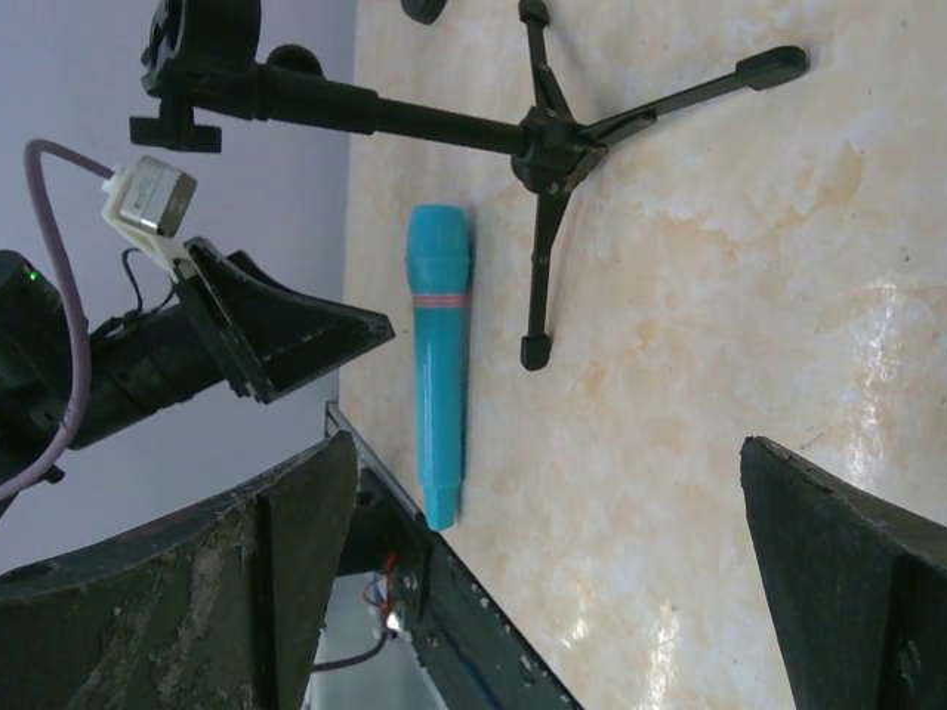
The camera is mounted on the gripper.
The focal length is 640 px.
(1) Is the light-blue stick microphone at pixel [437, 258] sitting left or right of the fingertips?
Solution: Left for the light-blue stick microphone at pixel [437, 258].
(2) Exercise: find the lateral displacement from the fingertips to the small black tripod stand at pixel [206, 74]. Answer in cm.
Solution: 10.8 cm to the left, roughly.
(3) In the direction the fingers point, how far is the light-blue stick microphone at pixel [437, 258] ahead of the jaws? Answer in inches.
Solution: The light-blue stick microphone at pixel [437, 258]: 10.0 in.
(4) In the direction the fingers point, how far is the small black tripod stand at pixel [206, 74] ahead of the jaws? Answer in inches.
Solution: Looks like 4.5 in.
